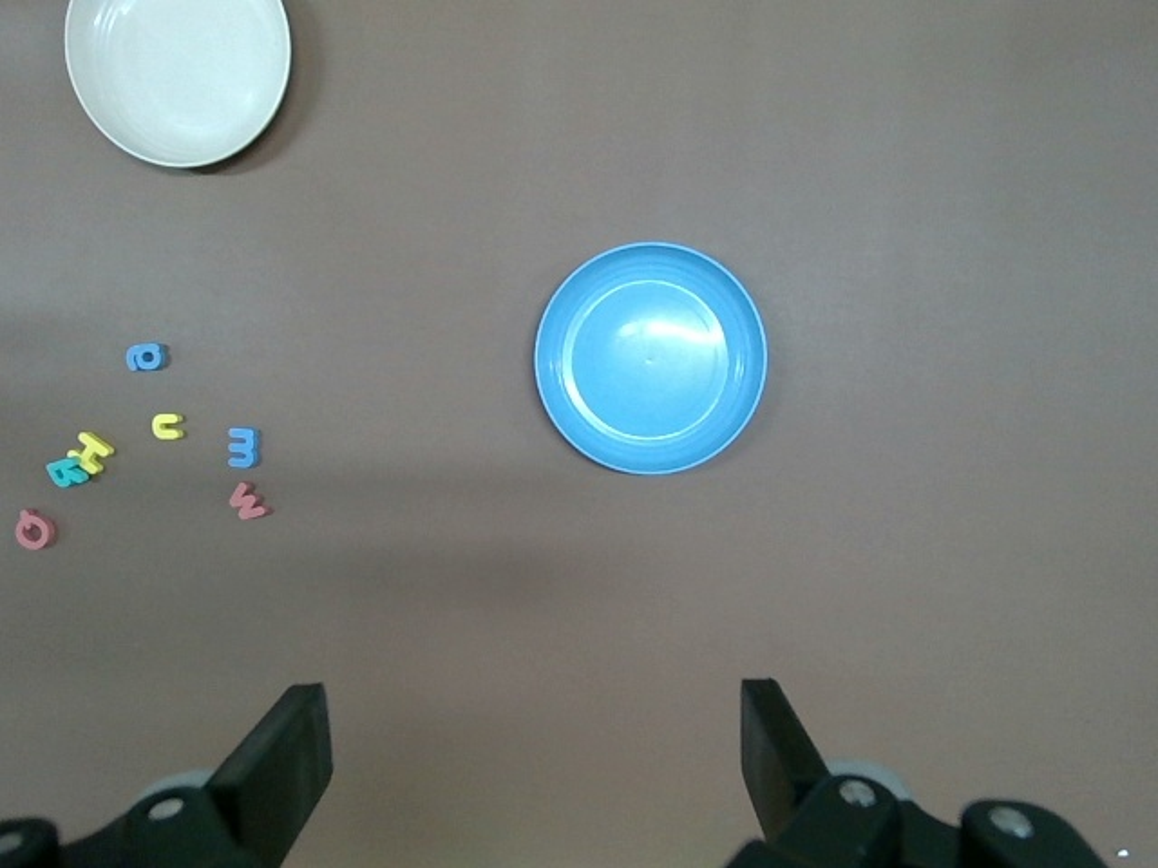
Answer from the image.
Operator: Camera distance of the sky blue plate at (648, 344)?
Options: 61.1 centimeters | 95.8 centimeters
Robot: 61.1 centimeters
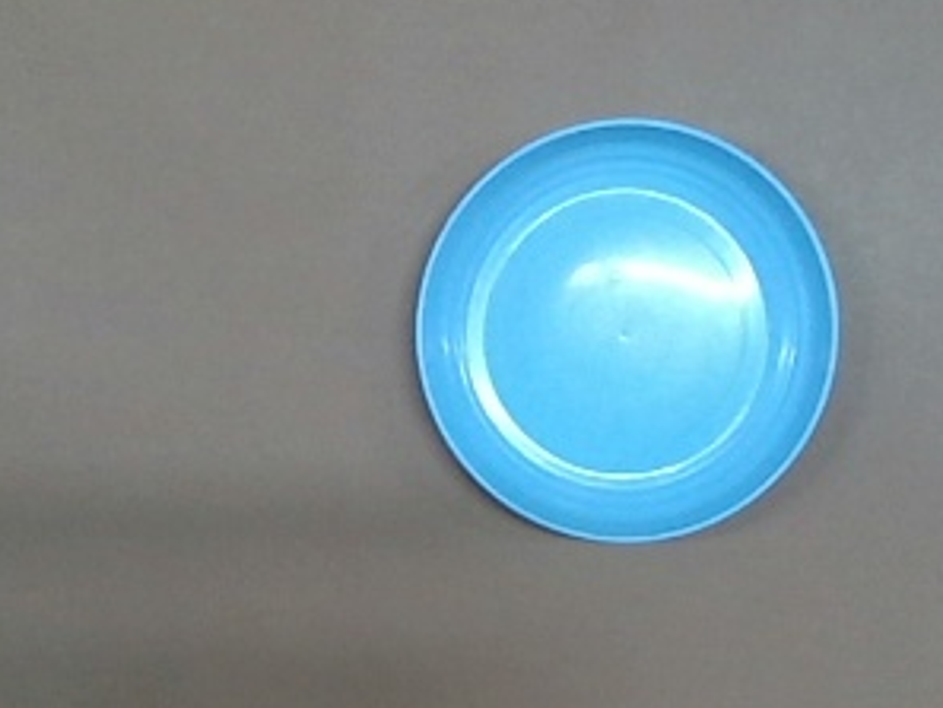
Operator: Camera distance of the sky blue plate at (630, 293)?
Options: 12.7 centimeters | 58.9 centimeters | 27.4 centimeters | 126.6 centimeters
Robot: 58.9 centimeters
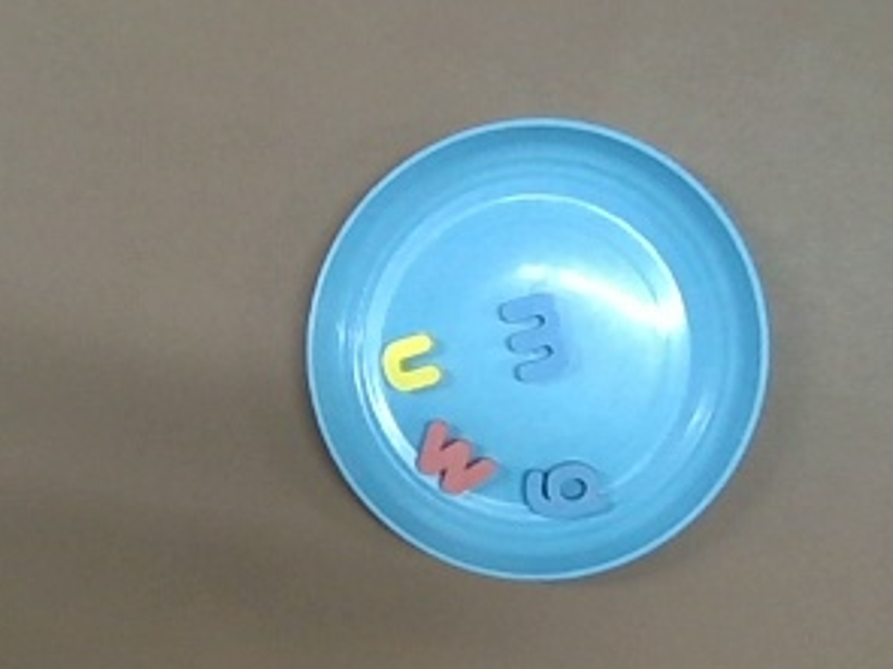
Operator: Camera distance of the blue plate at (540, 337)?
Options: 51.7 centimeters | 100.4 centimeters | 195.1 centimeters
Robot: 51.7 centimeters
